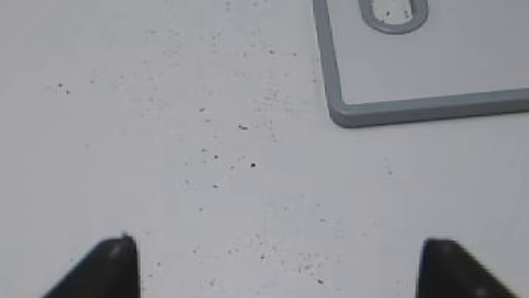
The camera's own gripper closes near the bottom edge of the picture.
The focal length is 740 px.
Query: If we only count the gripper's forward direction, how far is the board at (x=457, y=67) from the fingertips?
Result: 297 millimetres
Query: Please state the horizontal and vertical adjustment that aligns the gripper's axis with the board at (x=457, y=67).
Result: right 104 millimetres, down 60 millimetres
